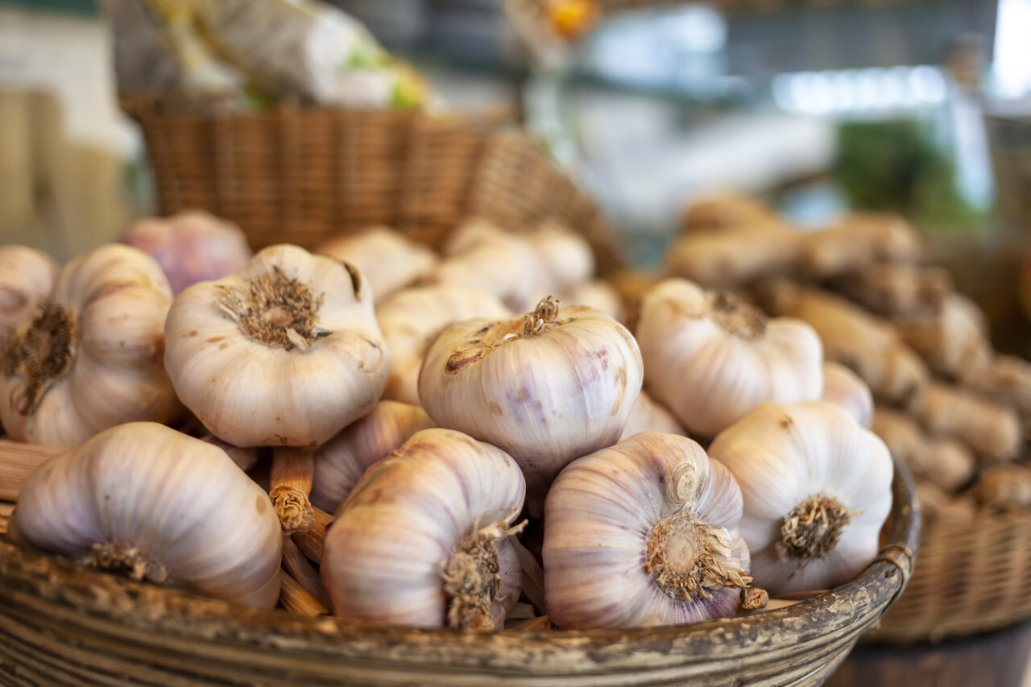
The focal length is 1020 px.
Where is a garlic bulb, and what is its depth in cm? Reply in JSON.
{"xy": [157, 513], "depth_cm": 24.9}
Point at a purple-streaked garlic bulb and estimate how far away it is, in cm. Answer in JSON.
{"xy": [534, 386], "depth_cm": 27.3}
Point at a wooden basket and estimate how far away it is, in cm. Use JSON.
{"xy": [357, 172], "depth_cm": 53.4}
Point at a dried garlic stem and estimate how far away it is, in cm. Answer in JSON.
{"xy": [475, 577], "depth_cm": 25.3}
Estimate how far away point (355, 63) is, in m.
0.555
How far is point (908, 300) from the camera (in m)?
0.656
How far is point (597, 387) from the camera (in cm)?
27.8
